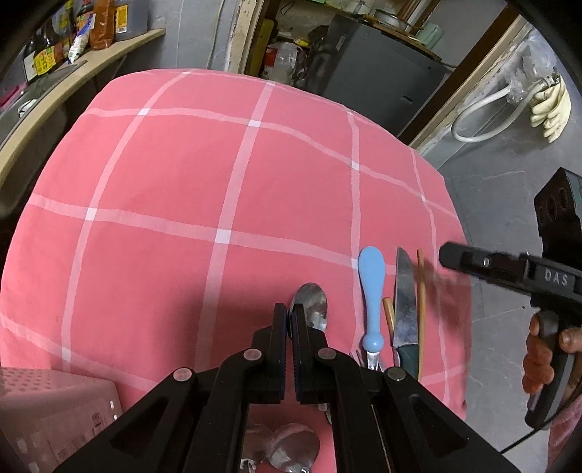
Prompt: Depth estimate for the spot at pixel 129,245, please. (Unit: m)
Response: 0.119 m

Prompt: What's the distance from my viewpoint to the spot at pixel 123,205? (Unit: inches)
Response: 4.8 in

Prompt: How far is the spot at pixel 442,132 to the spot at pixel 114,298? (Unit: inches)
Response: 35.5 in

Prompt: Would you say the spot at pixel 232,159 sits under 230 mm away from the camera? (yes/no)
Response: yes

